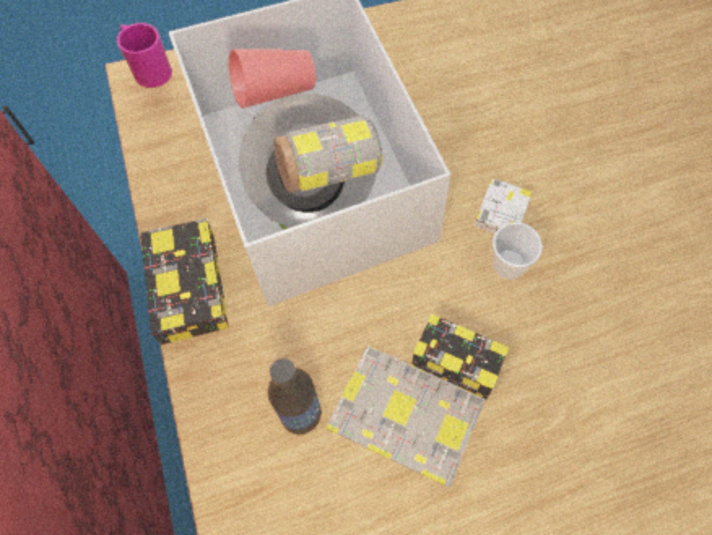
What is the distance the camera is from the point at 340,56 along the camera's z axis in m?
1.293

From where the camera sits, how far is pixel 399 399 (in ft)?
3.553

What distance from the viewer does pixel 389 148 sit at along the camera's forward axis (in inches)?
50.06

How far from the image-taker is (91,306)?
167.4cm

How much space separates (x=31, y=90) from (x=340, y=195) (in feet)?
5.526

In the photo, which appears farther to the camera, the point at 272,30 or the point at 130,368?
the point at 130,368

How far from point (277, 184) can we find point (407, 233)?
0.214m

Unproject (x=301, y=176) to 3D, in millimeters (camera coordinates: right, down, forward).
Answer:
(-75, -129, 993)

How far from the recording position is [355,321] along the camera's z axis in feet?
3.758

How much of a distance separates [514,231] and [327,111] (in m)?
0.360

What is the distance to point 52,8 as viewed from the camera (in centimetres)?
254.2

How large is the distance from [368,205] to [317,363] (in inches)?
10.95

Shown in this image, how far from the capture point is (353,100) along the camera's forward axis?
131.8 centimetres

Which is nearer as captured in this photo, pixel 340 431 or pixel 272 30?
pixel 340 431

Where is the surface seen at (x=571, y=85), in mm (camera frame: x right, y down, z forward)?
(424, -359, 1324)

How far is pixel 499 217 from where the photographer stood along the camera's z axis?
1.180m

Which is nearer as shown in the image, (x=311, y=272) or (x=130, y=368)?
(x=311, y=272)
